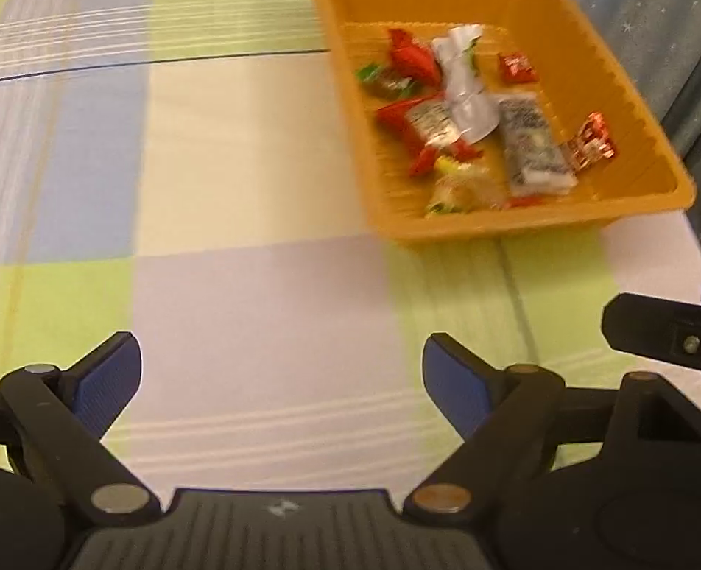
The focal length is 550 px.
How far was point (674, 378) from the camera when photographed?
0.304 m

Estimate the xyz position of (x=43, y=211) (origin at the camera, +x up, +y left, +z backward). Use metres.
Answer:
(0.042, 0.190, -0.302)

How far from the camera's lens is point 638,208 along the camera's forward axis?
280mm

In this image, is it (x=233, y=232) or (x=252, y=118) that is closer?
(x=233, y=232)

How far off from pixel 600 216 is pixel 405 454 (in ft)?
0.525

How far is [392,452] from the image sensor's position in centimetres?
26.7

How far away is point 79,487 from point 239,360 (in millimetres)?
219

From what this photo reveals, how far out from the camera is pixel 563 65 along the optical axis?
0.384 metres

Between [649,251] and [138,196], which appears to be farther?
[649,251]

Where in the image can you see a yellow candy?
[459, 188]

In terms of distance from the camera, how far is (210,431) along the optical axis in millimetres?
260

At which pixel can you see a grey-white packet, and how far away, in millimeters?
[532, 142], 350 millimeters

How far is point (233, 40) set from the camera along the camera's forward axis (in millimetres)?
397

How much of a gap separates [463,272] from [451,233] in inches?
2.79

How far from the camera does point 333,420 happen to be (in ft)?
0.892

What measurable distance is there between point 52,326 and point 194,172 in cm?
13.2

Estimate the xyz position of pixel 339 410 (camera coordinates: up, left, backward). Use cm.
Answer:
(-6.4, 0.5, -27.5)

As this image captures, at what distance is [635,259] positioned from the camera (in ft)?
1.129

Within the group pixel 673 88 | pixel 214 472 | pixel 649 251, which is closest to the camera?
pixel 214 472
